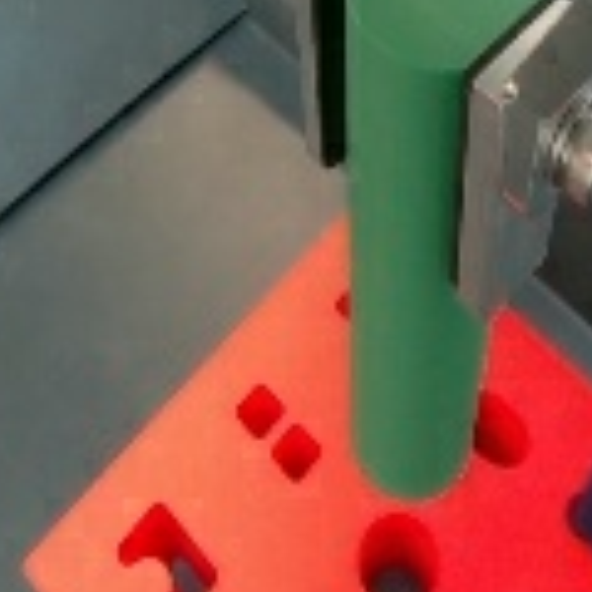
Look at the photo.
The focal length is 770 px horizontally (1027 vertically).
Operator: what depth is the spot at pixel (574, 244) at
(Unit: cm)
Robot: approx. 43.1cm
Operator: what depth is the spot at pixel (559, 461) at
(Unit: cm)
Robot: approx. 35.0cm
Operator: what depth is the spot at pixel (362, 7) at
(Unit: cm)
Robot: approx. 12.5cm
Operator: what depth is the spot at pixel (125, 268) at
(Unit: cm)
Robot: approx. 48.0cm
